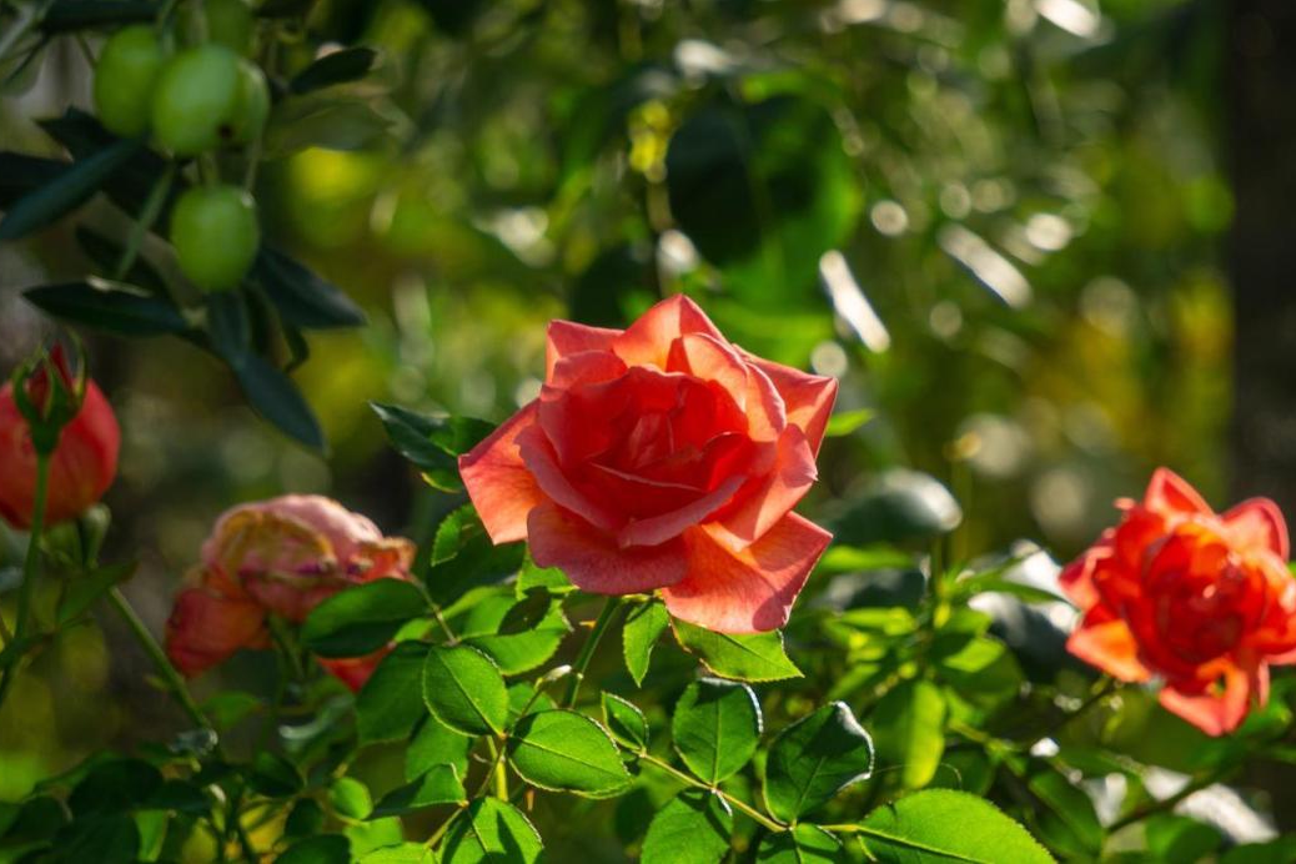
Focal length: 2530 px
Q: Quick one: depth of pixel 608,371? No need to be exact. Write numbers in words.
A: fifty-six centimetres
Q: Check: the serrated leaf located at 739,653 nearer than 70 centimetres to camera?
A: yes
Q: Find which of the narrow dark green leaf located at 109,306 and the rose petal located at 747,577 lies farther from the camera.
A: the narrow dark green leaf
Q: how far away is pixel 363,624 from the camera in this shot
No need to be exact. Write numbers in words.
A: sixty centimetres
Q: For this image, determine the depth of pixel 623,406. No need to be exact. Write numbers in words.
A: fifty-six centimetres
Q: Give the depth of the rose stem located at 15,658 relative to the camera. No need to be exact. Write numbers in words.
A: sixty-one centimetres
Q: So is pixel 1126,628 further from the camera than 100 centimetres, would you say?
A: no
